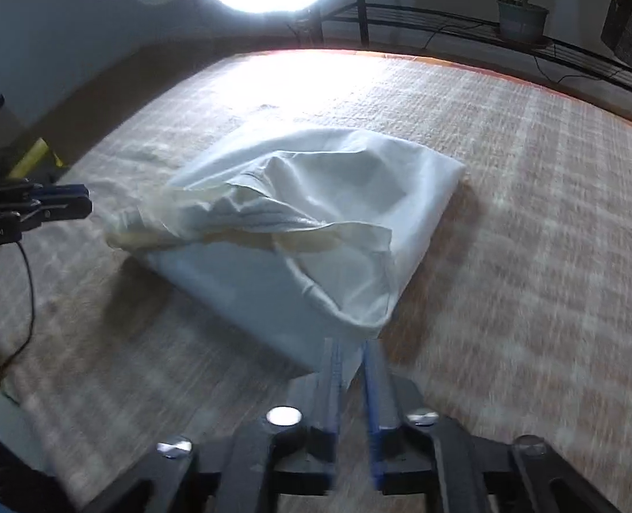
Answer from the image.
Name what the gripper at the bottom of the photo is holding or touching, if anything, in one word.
Cloth
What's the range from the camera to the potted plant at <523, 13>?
26.2 inches.
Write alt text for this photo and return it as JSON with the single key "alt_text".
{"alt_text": "A loosely folded white cloth on a beige and brown plaid cover, with black gripper jaws in the foreground and a bright light at the top."}
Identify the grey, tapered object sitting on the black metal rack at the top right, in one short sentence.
It is a plant pot.
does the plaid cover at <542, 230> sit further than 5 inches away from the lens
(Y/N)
Y.
